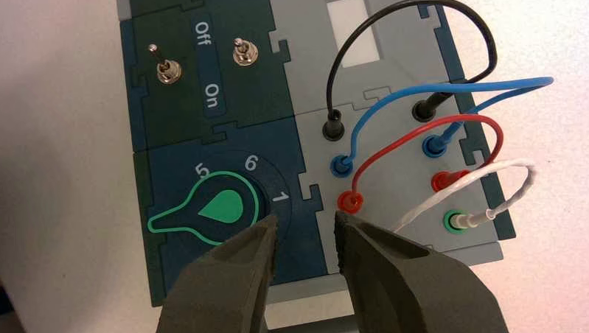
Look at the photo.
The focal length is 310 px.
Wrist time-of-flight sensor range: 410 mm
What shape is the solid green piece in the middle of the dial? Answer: a teardrop
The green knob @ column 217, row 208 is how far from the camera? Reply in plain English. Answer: The green knob @ column 217, row 208 sits 17.4 centimeters from the camera.
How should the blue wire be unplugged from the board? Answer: Grip it by the plug and pull straight out, rather than tugging on the wire.
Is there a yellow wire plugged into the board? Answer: No, there is no yellow wire on the board.
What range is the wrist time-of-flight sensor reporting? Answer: 410 mm
